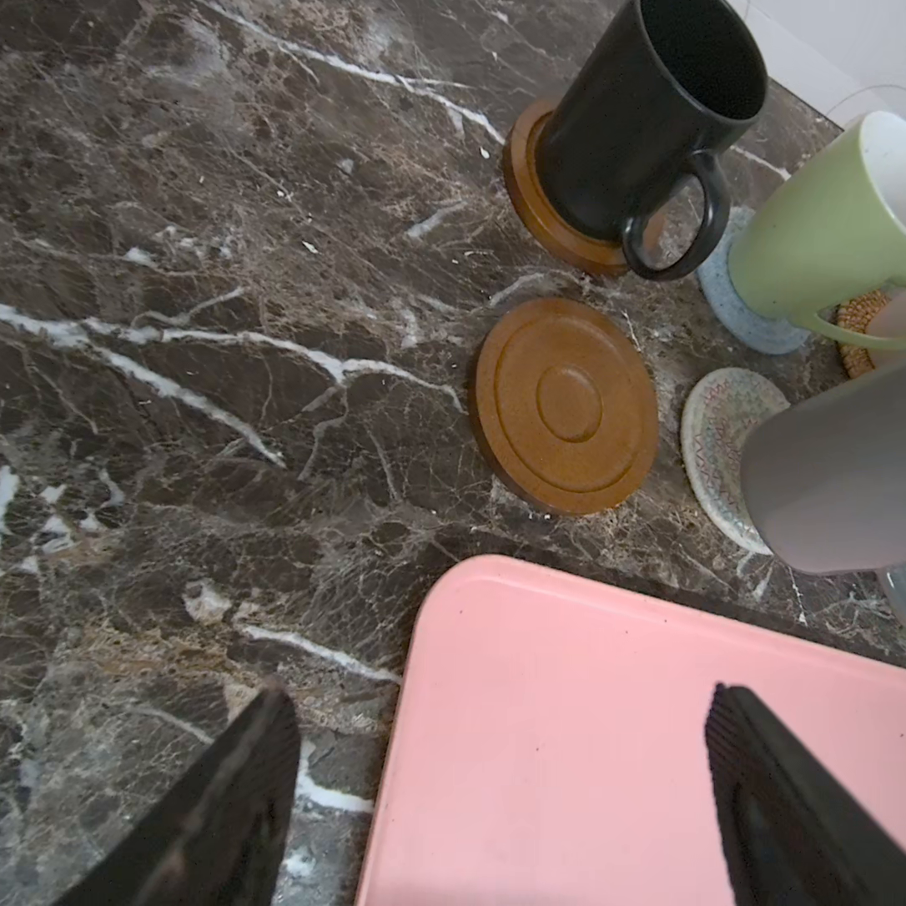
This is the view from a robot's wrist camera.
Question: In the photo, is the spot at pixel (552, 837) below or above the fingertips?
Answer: below

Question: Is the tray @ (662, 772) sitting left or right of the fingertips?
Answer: right

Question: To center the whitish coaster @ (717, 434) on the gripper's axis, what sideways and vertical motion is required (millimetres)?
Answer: 129 millimeters right / 77 millimeters down

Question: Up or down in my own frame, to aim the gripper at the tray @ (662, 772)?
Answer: down

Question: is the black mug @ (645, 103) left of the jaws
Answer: no

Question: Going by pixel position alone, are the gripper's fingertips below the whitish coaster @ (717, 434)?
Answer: yes

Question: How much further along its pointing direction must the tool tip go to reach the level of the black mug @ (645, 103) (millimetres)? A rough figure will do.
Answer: 223 millimeters

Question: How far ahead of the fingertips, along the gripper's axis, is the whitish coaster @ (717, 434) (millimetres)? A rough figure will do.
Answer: 228 millimeters

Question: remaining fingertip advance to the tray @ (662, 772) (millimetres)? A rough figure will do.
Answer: 100 millimeters

